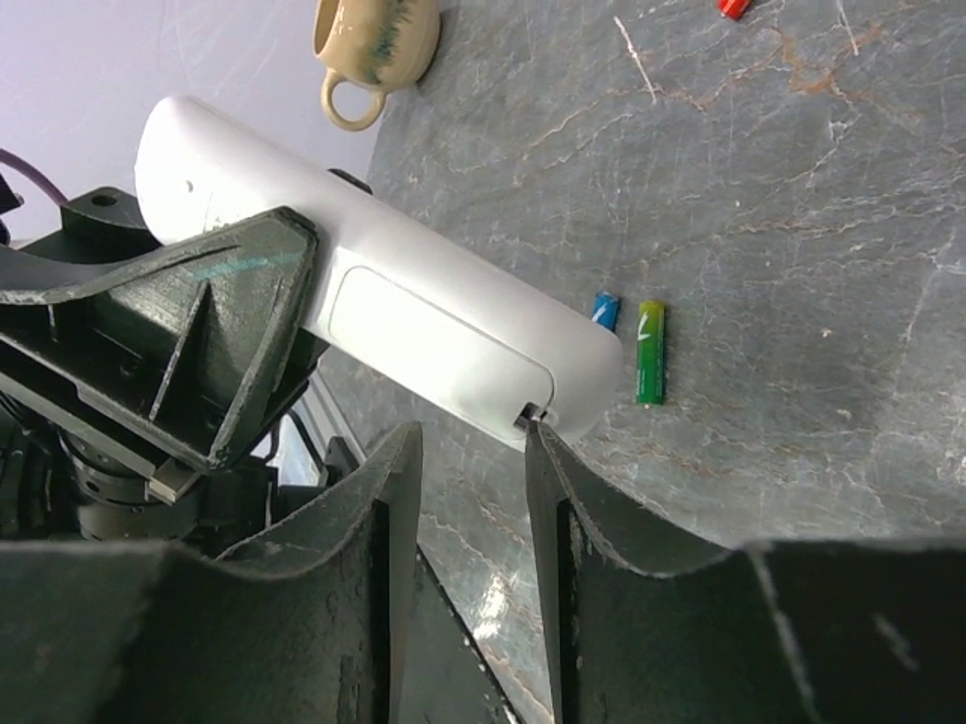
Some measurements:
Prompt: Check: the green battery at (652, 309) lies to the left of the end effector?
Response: No.

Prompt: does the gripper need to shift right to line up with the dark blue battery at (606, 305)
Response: Yes.

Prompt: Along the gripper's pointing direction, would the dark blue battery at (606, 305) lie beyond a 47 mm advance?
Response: Yes.

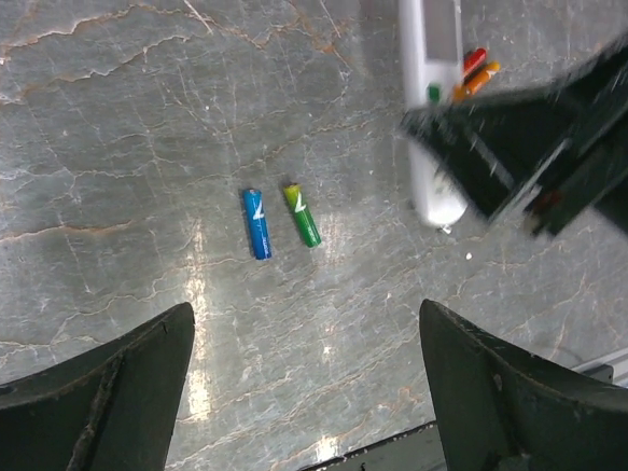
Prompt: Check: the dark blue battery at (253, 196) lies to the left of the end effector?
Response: Yes.

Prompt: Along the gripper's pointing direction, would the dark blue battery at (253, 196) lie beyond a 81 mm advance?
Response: Yes.

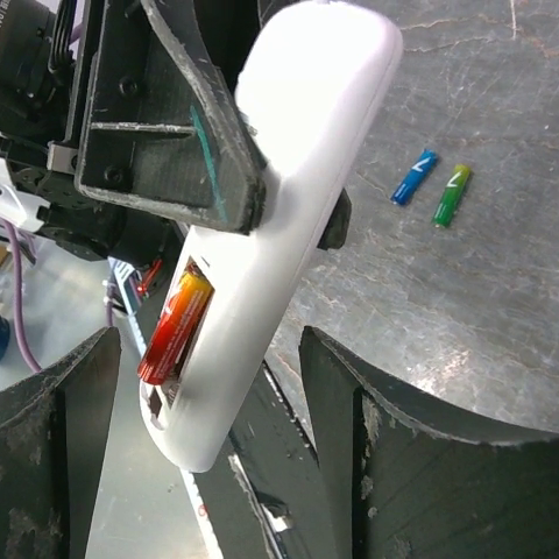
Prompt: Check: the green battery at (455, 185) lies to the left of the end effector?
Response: No.

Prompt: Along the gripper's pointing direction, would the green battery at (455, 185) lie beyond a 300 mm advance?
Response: No.

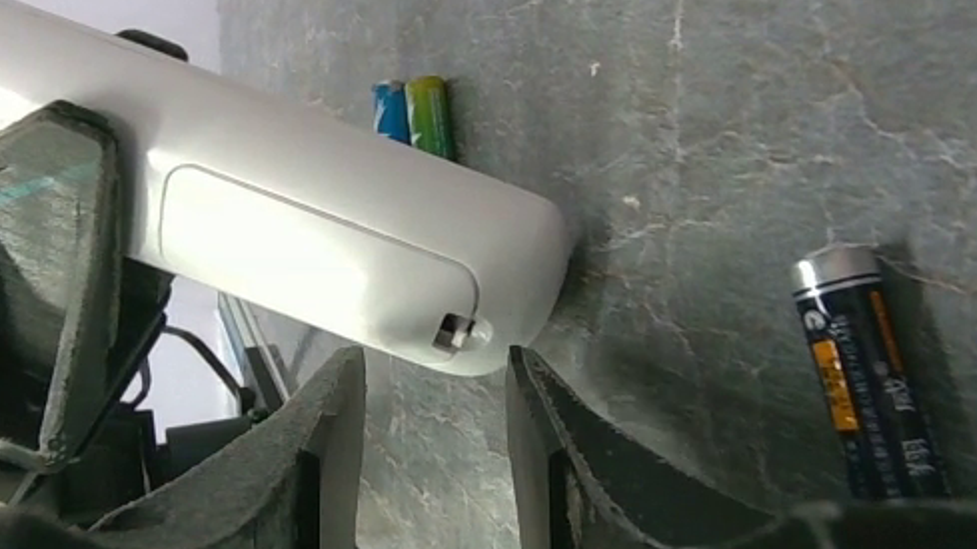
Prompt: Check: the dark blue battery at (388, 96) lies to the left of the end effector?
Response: Yes.

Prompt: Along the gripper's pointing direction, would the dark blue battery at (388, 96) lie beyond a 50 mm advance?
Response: Yes.

